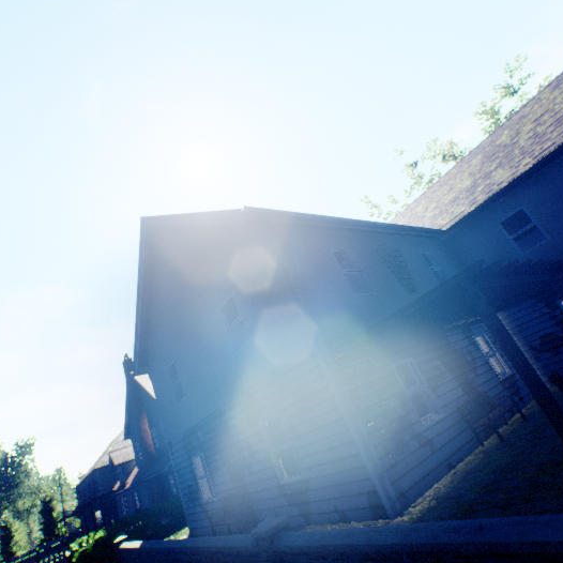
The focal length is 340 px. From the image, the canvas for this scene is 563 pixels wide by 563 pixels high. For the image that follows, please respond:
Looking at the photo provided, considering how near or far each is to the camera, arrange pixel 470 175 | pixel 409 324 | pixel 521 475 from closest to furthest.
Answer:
pixel 521 475, pixel 409 324, pixel 470 175

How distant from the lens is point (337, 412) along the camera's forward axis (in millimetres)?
6978

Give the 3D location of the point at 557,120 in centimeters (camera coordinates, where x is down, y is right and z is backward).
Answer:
(-593, 1019, -1352)

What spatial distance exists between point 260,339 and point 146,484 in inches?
1020

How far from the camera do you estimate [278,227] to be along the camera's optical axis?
9014 mm

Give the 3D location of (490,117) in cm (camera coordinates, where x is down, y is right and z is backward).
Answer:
(-1160, 1480, -2569)

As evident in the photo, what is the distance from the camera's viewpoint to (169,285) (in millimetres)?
13016

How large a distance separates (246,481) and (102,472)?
4226 centimetres

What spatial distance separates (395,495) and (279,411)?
3118mm

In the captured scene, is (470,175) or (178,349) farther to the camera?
(470,175)

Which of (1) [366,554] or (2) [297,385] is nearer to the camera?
(1) [366,554]

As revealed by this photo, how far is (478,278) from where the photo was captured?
5986 mm

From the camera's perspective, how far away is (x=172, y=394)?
13.3 m

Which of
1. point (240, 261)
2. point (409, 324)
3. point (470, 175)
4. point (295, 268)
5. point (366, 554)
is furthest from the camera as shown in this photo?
point (470, 175)

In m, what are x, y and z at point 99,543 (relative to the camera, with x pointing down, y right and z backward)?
(12.08, -8.43, -14.84)

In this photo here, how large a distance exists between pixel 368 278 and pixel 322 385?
3990mm

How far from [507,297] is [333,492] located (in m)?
7.16

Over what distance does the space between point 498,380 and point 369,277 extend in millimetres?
5449

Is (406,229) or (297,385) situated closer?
(297,385)

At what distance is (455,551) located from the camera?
2.78m

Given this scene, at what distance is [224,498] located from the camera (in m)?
10.4

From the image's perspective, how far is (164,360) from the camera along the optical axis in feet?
45.2

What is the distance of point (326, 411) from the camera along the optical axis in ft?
23.6
